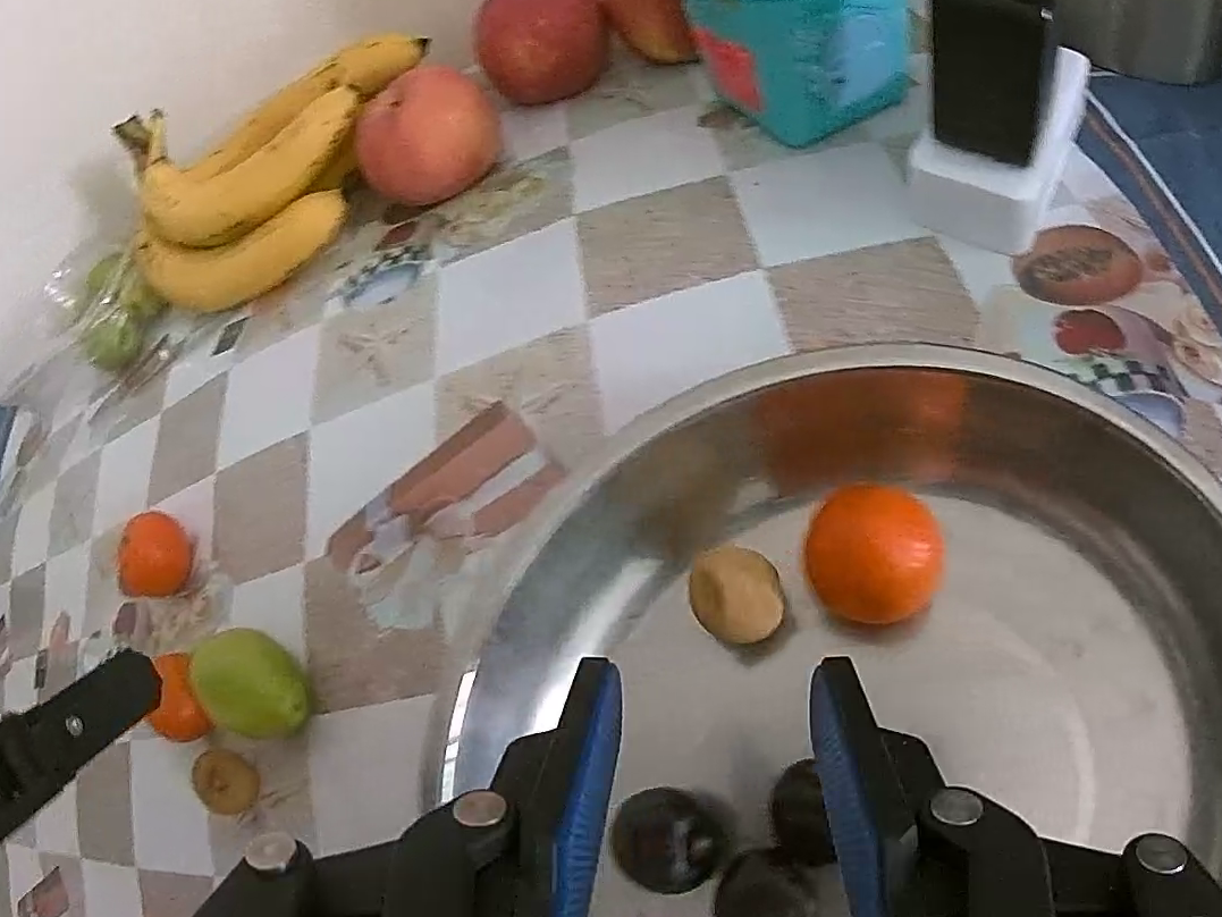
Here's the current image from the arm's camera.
Query: Measuring sideways from the pear located at (251, 682), which edge of the frame, right or left, could a ruler reach in the shortest distance?
Result: Left.
Query: Suppose a toy car drives from the pear located at (251, 682) straight to the photo's left side. Does it have to cross the middle of the photo?
Result: No.
